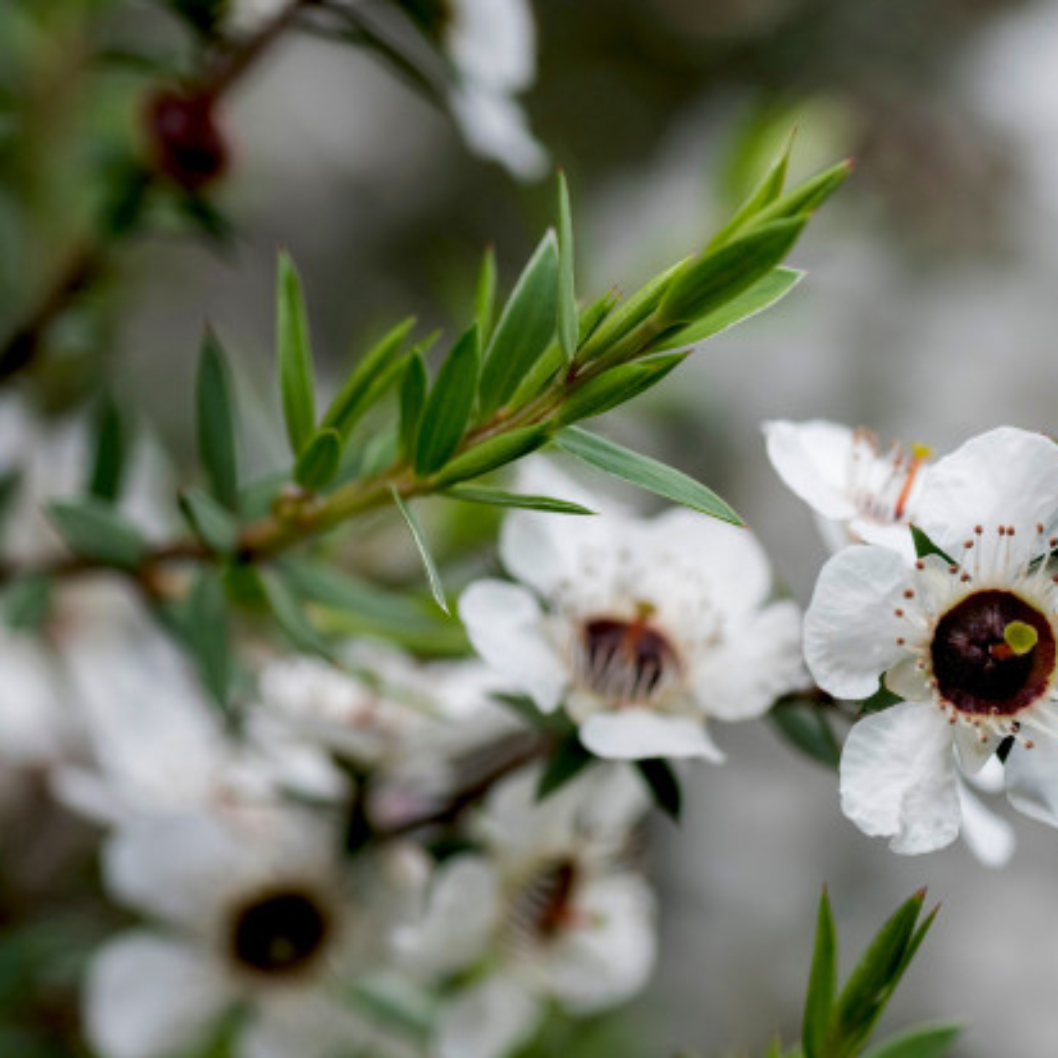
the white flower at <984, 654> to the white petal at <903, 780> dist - 0.7cm
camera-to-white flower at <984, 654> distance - 10.0cm
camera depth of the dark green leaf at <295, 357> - 10.7cm
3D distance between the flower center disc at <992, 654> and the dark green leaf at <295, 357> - 3.1cm
